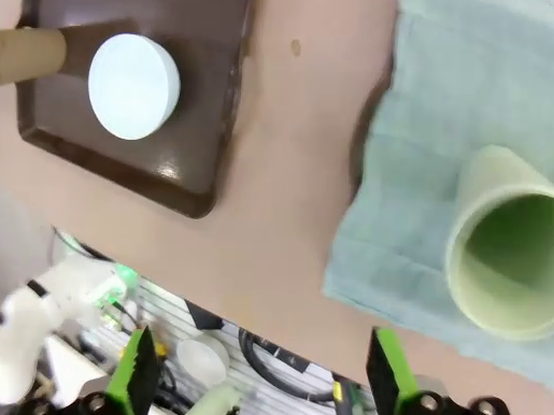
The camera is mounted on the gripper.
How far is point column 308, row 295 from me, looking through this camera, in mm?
around 444 millimetres
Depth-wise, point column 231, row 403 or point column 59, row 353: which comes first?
point column 231, row 403
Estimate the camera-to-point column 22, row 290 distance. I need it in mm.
around 634 millimetres
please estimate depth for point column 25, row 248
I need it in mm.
around 2334 millimetres
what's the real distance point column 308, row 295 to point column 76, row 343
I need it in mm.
around 949 millimetres
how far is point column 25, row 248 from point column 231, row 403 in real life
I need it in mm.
around 2293 millimetres
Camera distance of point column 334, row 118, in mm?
around 363 millimetres
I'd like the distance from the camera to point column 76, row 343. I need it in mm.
around 1053 millimetres
